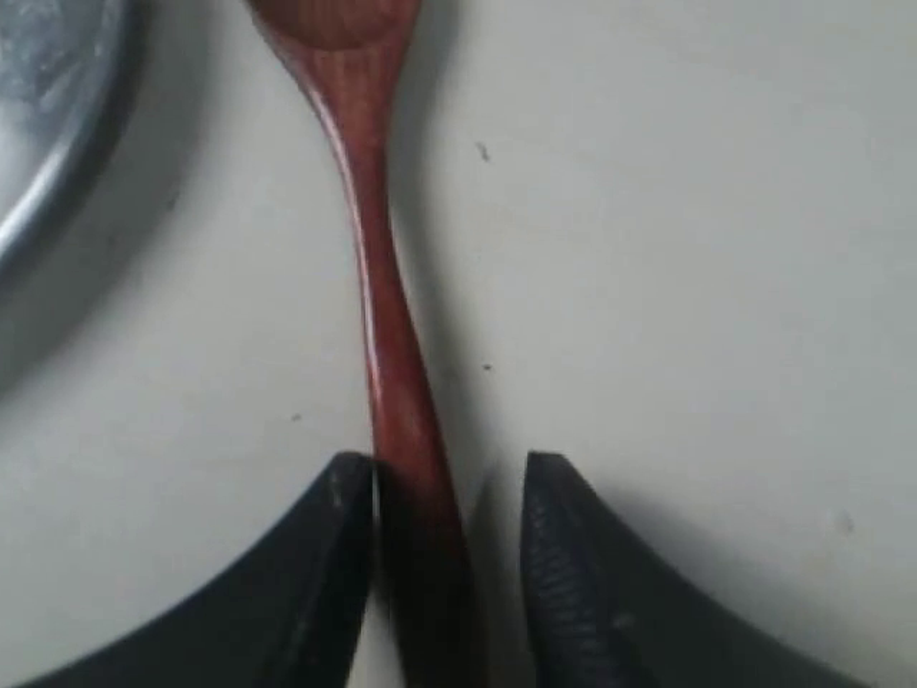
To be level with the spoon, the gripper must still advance 51 mm.
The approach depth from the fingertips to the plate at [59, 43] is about 53 mm.
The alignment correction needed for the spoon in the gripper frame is 22 mm to the left and 72 mm up.
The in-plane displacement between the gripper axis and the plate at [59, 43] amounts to 79 mm to the left and 73 mm up.
